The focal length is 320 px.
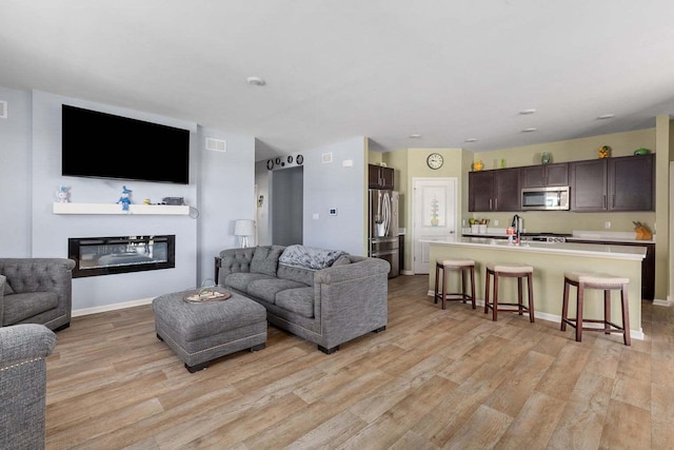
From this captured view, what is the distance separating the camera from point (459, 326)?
3.55 meters

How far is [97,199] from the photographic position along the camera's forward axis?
162 inches

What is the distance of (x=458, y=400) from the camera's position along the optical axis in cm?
213

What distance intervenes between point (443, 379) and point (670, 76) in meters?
3.78

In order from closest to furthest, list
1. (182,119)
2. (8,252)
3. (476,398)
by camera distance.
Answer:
(476,398), (8,252), (182,119)

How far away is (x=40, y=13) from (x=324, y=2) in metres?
2.05

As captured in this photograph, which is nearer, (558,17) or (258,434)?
(258,434)

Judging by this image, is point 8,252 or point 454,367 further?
point 8,252

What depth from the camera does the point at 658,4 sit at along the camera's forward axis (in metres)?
2.13

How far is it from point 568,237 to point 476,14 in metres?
4.91

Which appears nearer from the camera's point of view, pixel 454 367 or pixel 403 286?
pixel 454 367

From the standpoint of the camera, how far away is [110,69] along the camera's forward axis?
3080 millimetres

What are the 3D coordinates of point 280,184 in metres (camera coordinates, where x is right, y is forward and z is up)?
(-1.48, 8.31, 1.05)

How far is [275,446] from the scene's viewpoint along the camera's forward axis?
1.71 meters

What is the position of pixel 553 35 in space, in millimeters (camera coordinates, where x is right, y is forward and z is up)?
(1707, 2496, 1495)

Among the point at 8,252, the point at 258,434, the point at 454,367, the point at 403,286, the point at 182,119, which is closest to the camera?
the point at 258,434

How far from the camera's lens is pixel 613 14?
2.23 meters

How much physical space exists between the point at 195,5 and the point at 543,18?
247 centimetres

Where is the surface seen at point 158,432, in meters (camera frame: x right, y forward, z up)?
(-1.03, 1.82, -1.19)

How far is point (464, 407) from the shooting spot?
206 cm

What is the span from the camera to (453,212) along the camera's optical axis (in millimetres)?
6684

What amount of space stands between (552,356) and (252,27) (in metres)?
3.71

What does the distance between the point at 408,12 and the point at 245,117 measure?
2.97m
